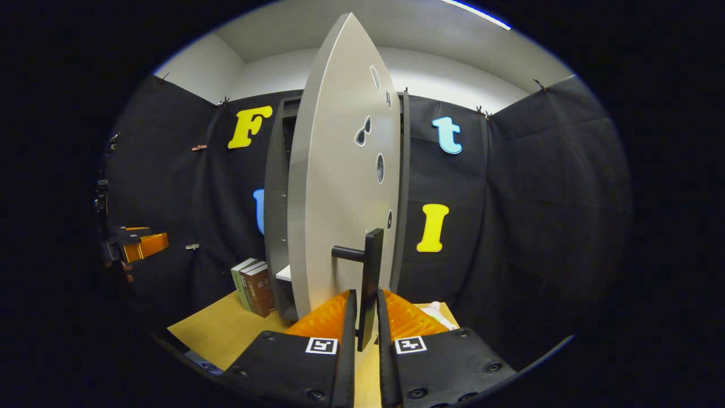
1. how far pixel x=247, y=153 from pixel x=216, y=187
[centimeters] A rough figure will do.
25
2. Looking from the camera, how much further away is pixel x=471, y=176 than pixel x=216, y=187? [centimeters] A rough figure will do.
20
3. Which sits closer to the camera, pixel x=514, y=214 or pixel x=457, y=158, in this frame?
pixel x=514, y=214
4. What's the z-distance of pixel x=230, y=217 from the camera? [centimeters] A rough figure will do.
70
5. how far pixel x=514, y=214 from pixel x=499, y=123
[centimeters] A rough figure will do.
60
6. How distant is pixel x=230, y=217 from pixel x=471, y=176? [centimeters] A rough figure will do.
127
7. How far away from the viewer does pixel x=499, y=123 sit? [centimeters] A rough figure will do.
73
8. Camera-to-pixel x=247, y=153 range? [centimeters] A rough figure will do.
70
